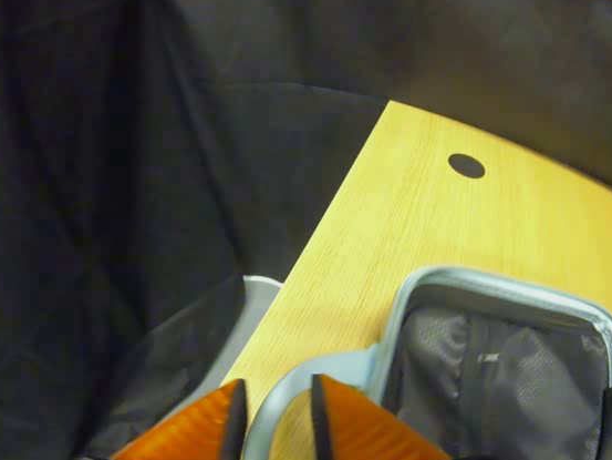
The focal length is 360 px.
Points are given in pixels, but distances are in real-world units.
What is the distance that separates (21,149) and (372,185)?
400 millimetres

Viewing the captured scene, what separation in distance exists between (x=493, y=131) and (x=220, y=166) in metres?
0.467

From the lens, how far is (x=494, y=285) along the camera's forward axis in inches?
8.49

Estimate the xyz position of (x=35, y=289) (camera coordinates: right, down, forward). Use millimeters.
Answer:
(-340, 85, 347)

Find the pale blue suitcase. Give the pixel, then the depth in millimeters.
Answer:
[519, 361], 205 millimeters

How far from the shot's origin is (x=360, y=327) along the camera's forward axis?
0.262 metres

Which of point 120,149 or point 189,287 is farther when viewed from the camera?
point 189,287

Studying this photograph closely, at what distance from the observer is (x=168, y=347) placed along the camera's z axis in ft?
2.051

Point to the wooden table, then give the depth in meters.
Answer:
(464, 217), 0.356 meters

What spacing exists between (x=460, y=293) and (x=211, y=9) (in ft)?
1.642

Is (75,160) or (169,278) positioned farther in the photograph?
(169,278)

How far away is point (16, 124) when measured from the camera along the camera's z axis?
0.272 m

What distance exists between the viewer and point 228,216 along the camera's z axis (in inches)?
27.61

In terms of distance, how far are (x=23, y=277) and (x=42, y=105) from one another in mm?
234

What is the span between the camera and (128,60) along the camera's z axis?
390mm

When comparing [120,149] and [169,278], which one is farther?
[169,278]

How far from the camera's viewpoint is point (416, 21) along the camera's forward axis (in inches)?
15.15

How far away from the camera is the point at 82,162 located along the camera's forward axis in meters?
0.397

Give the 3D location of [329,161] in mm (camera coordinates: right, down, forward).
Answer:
(41, -135, 600)
